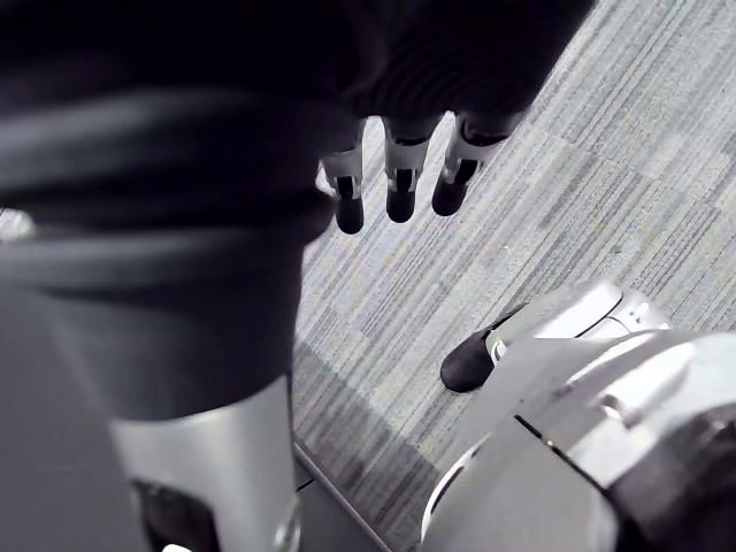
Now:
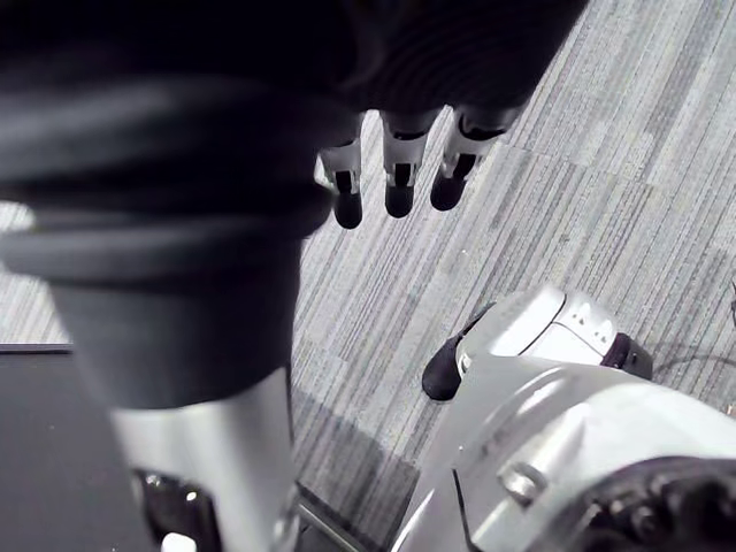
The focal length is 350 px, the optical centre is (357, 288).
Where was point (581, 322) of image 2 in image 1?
[637, 321]
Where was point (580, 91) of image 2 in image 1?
[660, 99]
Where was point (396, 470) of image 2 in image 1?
[399, 451]
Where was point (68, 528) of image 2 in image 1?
[98, 432]
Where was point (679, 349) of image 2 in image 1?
hidden
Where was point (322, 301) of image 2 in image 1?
[353, 275]
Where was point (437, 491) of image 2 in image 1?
[495, 434]
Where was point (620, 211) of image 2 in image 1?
[680, 230]
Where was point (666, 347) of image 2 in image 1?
hidden
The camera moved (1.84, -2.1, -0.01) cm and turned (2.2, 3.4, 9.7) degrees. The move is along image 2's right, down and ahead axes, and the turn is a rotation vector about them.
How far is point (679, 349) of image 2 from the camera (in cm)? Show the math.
Same point in image 1: hidden, so can't triangulate
Estimated depth ≈ 49.6 cm
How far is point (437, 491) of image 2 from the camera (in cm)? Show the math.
Same point in image 1: (495, 434)
Lens distortion: small
Without the rotation = (495, 434) rotated by (-2.2, -3.4, -9.7) degrees = (497, 423)
Disparity in y = 423 - 491 = -68 px
Pixels from centre = 423 - 288 = 135 px
Depth = (focal length · move down - pixels from centre · move ahead) / disparity = (350 · (-2.1) - 135 · (-0.01)) / (-68) = (-735 - (-1.35)) / (-68) = -733.65 / (-68) = 10.8 cm
